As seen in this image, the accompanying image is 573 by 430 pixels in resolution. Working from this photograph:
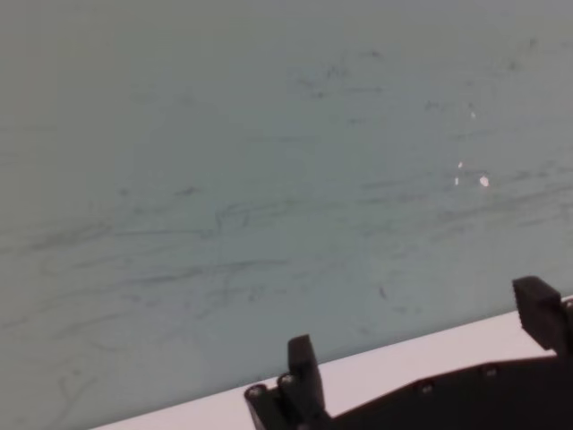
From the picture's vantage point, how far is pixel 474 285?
484 mm

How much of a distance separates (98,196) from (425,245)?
0.267 m

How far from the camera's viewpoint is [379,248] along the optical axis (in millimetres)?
452

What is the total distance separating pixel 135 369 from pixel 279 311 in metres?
0.119

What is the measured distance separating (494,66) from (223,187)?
0.811 ft

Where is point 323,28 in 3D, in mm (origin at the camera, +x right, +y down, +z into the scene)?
(23, -147, 406)

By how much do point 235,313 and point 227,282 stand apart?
0.026 metres

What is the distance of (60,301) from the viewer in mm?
388

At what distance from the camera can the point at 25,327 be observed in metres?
0.385

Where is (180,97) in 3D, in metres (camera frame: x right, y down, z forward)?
(-0.081, -0.091, 0.386)

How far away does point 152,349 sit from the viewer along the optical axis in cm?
41.3

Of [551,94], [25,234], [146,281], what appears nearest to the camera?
[25,234]

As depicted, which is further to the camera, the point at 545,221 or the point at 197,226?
the point at 545,221

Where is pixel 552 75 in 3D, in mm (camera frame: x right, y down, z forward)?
(224, -128, 468)

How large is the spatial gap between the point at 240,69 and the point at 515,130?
243 mm

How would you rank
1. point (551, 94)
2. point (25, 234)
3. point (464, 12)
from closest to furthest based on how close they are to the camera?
point (25, 234) → point (464, 12) → point (551, 94)

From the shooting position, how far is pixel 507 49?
17.77 inches

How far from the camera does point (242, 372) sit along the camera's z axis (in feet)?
1.433

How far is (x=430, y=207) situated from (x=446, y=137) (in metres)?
0.060

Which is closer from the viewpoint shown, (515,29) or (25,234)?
(25,234)

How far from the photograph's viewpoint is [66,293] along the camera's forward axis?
388 millimetres

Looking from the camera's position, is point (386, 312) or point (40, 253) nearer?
point (40, 253)

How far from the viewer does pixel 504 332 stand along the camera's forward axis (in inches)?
18.06
